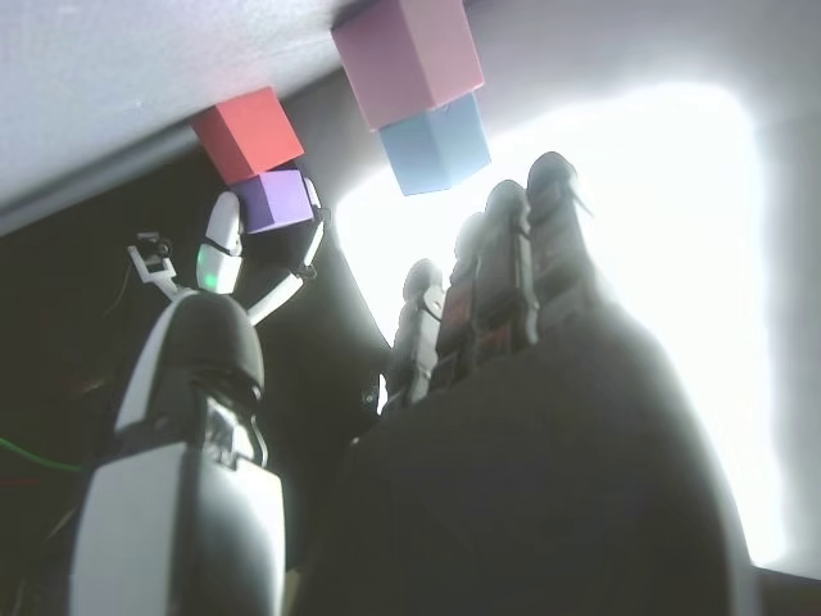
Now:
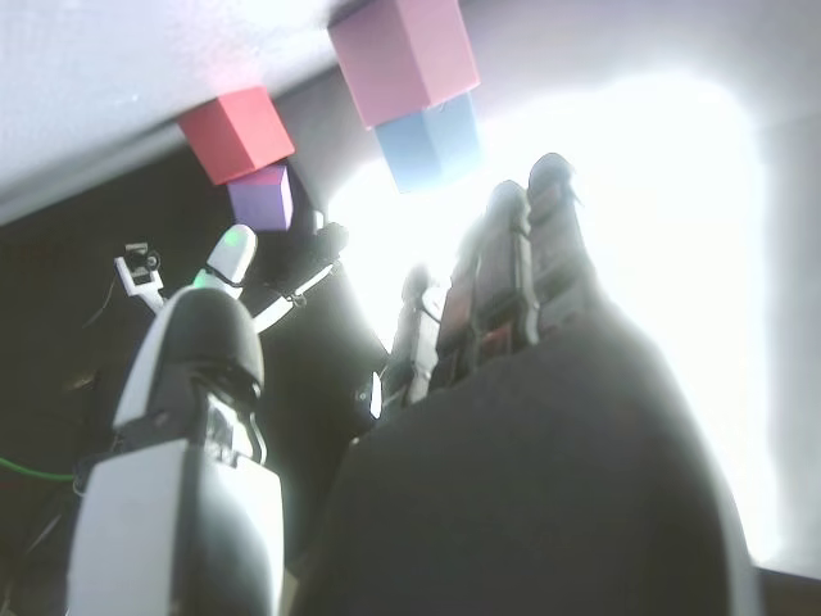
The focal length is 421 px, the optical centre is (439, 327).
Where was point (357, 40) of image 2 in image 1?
[360, 42]
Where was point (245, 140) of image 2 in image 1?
[251, 143]
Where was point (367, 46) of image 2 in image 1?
[371, 48]
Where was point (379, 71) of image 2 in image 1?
[382, 72]
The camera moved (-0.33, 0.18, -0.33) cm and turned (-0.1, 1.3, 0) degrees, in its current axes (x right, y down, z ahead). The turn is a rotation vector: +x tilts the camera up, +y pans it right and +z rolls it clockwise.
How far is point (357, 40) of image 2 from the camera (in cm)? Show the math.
Same point in image 1: (360, 42)
Lens distortion: small
Corrected for the turn = (360, 42) rotated by (0.1, -1.3, 0) degrees = (350, 40)
Shift in x = 350 − 357 = -7 px, too small to triangulate
Estimated depth ≈ 26.9 cm
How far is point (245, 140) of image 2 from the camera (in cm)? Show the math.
Same point in image 1: (251, 143)
Lens distortion: small
Corrected for the turn = (251, 143) rotated by (0.1, -1.3, 0) degrees = (239, 140)
Shift in x = 239 − 245 = -6 px, too small to triangulate
Estimated depth ≈ 38.2 cm
